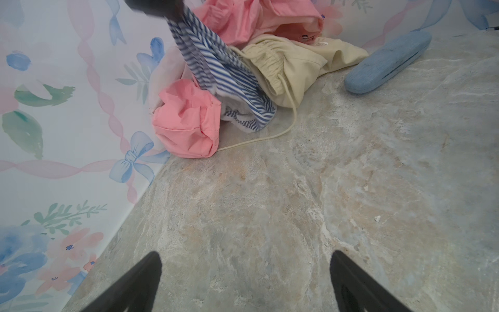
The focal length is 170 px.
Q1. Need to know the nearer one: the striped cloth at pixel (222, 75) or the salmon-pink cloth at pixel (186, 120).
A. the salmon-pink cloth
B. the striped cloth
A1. B.

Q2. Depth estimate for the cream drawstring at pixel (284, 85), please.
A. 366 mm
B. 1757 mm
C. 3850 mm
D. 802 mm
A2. A.

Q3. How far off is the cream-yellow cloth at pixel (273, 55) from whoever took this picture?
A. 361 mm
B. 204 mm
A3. A.

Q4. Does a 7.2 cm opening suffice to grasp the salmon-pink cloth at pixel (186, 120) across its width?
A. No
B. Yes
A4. A.

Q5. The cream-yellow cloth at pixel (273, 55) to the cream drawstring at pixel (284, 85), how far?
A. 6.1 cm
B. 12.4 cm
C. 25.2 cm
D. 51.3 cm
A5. A.

